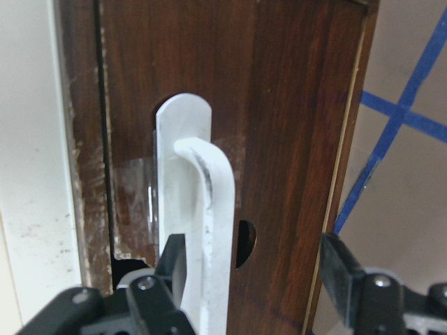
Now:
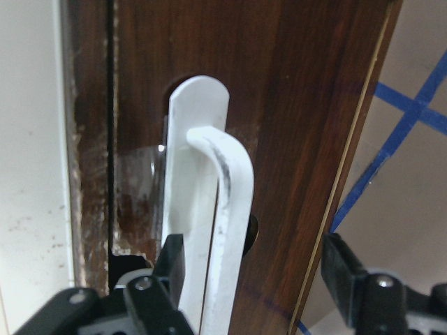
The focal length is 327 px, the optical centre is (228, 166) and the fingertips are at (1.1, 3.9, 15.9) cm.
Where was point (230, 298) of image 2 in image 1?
[224, 296]
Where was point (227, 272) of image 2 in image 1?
[217, 269]
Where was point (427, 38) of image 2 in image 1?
[403, 47]
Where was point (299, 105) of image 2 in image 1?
[284, 116]
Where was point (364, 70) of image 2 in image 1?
[346, 80]
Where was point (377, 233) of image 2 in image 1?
[376, 236]
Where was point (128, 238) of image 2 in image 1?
[128, 243]
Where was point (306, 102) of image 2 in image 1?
[291, 113]
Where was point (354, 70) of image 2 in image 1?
[336, 81]
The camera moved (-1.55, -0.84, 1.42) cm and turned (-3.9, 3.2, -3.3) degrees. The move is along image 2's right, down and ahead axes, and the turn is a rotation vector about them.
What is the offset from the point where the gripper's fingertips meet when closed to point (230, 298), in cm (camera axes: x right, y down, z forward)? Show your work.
Same point in image 1: (224, 296)
Lens distortion: small
With the camera's turn undone = (224, 296) rotated by (3.9, -3.2, 3.3) degrees = (199, 270)
Parallax in x = 199 − 230 = -31 px
Pixels from centre = 199 − 228 = -29 px
Depth = (focal length × move right − pixels from centre × move ahead) / parallax = (327 × (-1.55) − (-29) × 1.42) / (-31) = (-506.85 − (-41.18)) / (-31) = -465.67 / (-31) = 15.0 cm
Right of the camera = (x − centre x) × depth / focal length = (230 − 228) × 15.0 / 327 = 0.1 cm
Down from the camera = (y − centre y) × depth / focal length = (298 − 166) × 15.0 / 327 = 6.1 cm
From the fingertips = (right, down, depth) − fingertips = (0.1, 6.1, 15.0) − (1.1, 3.9, 15.9) = (-1.0, 2.2, -0.9) cm
Is that point where the fingertips would close? no
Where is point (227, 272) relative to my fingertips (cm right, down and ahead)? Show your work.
Same point in image 1: (217, 269)
Lens distortion: small
With the camera's turn undone = (217, 269) rotated by (3.9, -3.2, 3.3) degrees = (194, 244)
Parallax in x = 194 − 227 = -33 px
Pixels from centre = 194 − 228 = -34 px
Depth = (focal length × move right − pixels from centre × move ahead) / parallax = (327 × (-1.55) − (-34) × 1.42) / (-33) = (-506.85 − (-48.28)) / (-33) = -458.57 / (-33) = 13.9 cm
Right of the camera = (x − centre x) × depth / focal length = (227 − 228) × 13.9 / 327 = 0.0 cm
Down from the camera = (y − centre y) × depth / focal length = (272 − 166) × 13.9 / 327 = 4.5 cm
From the fingertips = (right, down, depth) − fingertips = (0.0, 4.5, 13.9) − (1.1, 3.9, 15.9) = (-1.1, 0.6, -2.0) cm
Is that point where the fingertips would close? yes
